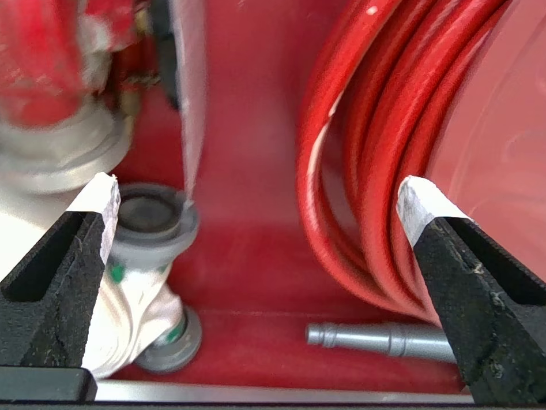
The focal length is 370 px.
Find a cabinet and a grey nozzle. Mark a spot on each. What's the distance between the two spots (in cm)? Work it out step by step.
Cabinet: at (253, 139), depth ≈ 38.5 cm
Grey nozzle: at (379, 339), depth ≈ 48.2 cm
Gap in the image plane ≈ 29.7 cm
Depth gap = 48.2 − 38.5 = 9.7 cm
Straight-line distance = √(gap in the image plane² + depth gap²) = √(29.7² + 9.7²) = 31.2 cm
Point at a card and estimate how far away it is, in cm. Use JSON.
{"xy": [189, 109], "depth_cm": 21.9}
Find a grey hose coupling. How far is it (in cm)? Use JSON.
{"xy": [151, 216], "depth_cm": 37.3}
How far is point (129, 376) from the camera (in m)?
0.490
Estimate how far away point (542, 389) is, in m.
0.065
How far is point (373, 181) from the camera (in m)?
0.250
